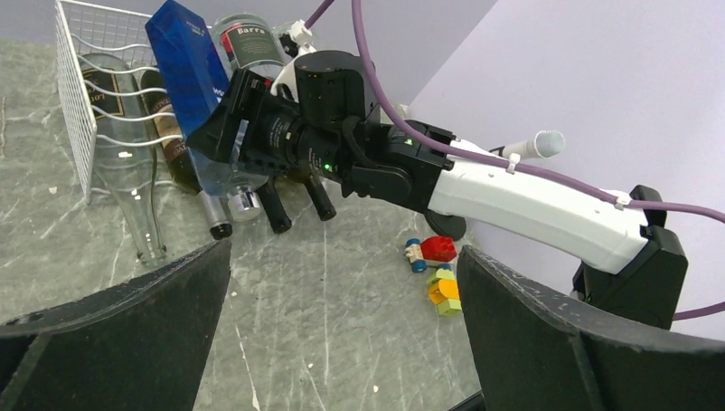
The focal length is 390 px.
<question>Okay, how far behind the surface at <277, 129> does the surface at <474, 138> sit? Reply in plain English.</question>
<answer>Estimated 559 millimetres.</answer>
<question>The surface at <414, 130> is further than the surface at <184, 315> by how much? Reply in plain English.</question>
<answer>Approximately 238 millimetres.</answer>
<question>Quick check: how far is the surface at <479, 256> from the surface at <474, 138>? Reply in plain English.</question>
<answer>Roughly 880 millimetres.</answer>
